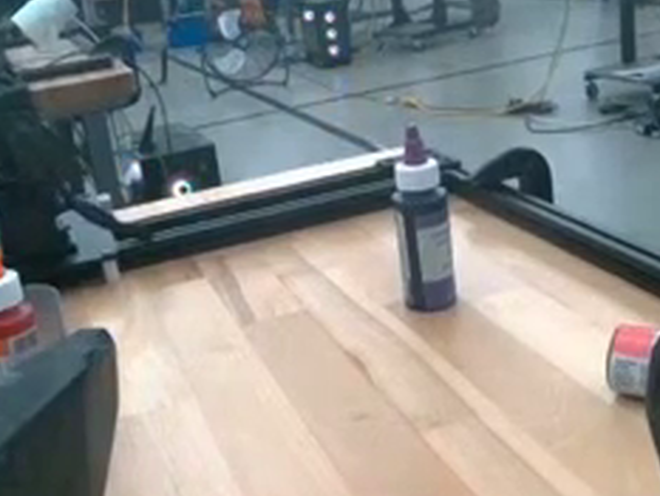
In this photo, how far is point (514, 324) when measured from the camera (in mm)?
566

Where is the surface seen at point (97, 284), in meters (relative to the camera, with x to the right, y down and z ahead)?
(-0.188, 0.030, 0.736)

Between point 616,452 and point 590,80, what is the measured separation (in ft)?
12.154

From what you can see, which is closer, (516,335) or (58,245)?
(516,335)

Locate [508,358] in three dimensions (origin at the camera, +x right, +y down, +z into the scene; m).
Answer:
(0.101, 0.063, 0.528)

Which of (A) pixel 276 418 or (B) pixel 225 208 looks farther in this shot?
(B) pixel 225 208

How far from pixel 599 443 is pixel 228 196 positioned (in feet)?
1.571

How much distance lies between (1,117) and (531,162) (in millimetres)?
434

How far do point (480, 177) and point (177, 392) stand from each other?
35.5cm

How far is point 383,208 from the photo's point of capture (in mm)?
816

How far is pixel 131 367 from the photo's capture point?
582 mm

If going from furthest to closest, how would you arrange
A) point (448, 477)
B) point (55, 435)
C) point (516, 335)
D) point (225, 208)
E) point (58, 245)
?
point (225, 208)
point (58, 245)
point (516, 335)
point (448, 477)
point (55, 435)

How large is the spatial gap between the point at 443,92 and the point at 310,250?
3474 mm

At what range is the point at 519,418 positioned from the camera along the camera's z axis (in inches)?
18.47

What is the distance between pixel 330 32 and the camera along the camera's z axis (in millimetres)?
4672

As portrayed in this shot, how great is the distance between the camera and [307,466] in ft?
1.484

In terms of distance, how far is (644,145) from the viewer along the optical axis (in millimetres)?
3572

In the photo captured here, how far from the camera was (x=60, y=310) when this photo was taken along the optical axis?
1.637ft

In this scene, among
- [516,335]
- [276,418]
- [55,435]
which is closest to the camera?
[55,435]

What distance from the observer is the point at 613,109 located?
3.964 meters

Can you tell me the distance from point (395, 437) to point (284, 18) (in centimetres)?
441.2

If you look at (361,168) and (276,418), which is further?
(361,168)

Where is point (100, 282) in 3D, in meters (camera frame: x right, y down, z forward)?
(-0.186, 0.027, 0.735)
